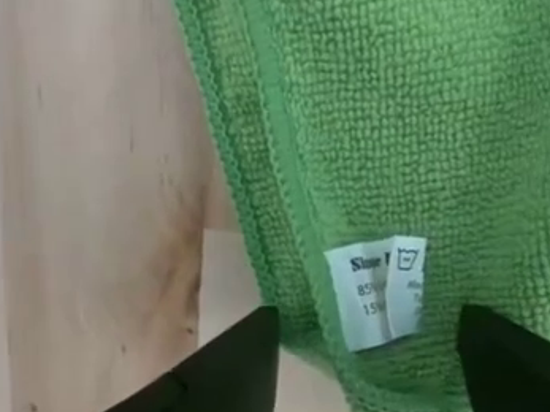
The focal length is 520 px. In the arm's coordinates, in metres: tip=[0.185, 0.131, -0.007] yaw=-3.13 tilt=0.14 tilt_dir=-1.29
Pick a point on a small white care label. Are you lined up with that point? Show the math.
Small white care label: pixel (378, 293)
Where the gripper would land: (376, 310)
Offset right in the picture ≈ 0.001 m
Offset up in the picture ≈ 0.004 m
Picture right, in the arm's axes = (cos(yaw), sin(yaw)) = (cos(-3.13), sin(-3.13)) = (-1.000, -0.012)
Picture up, in the arm's axes = (-sin(yaw), cos(yaw)) = (0.012, -1.000)
Move = offset right * picture right + offset up * picture up = 0.001 * (-1.000, -0.012) + 0.004 * (0.012, -1.000) = (-0.001, -0.004) m
New position = tip + move = (0.185, 0.131) + (-0.001, -0.004) = (0.184, 0.127) m
Length of the move = sqrt((-0.001)^2 + (-0.004)^2) = 0.004 m
Lined up (within 0.02 m)? 0.004 < 0.02, so yes
